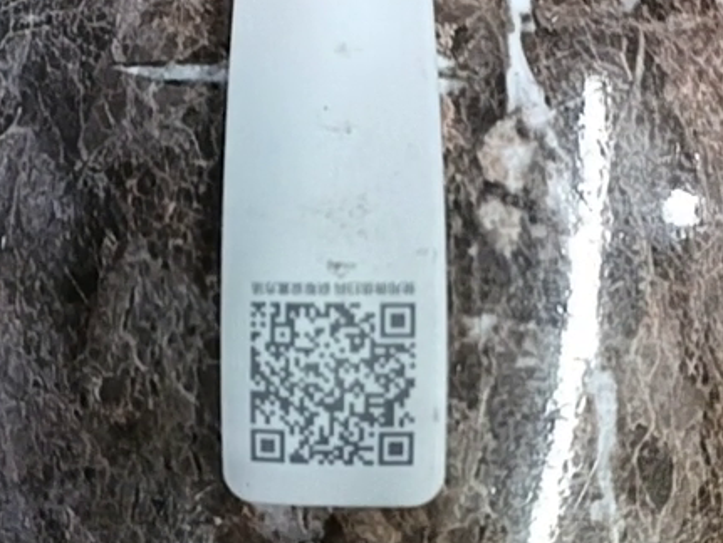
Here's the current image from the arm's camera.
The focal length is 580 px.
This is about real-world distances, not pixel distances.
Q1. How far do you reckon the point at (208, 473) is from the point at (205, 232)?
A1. Approximately 5 cm.

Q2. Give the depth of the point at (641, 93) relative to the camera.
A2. Approximately 11 cm.

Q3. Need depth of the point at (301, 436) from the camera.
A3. Approximately 9 cm.

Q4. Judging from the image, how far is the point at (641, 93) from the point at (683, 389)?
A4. Approximately 6 cm.

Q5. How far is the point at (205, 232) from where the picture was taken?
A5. Approximately 11 cm.

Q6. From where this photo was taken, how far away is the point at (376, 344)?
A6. Approximately 9 cm.

